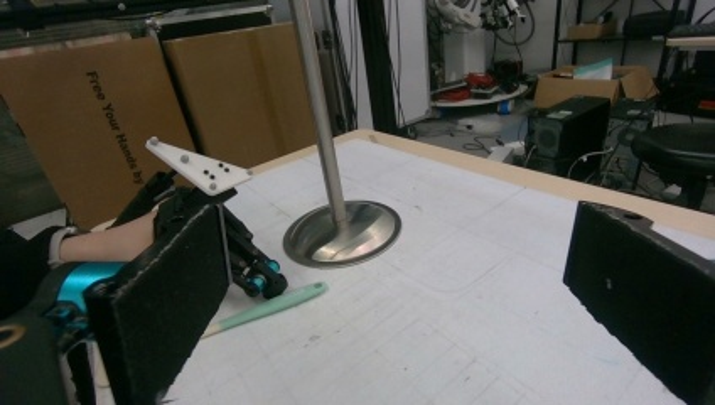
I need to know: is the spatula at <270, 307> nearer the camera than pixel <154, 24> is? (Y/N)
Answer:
Y
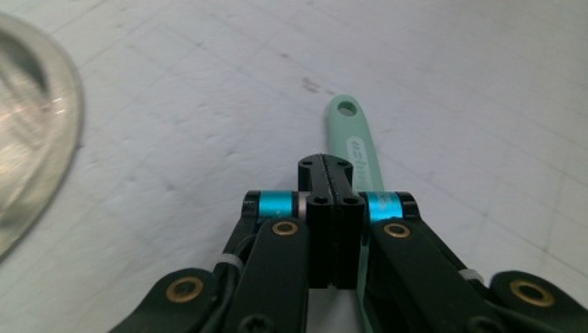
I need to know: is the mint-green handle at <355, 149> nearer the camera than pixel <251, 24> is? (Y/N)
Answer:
Y
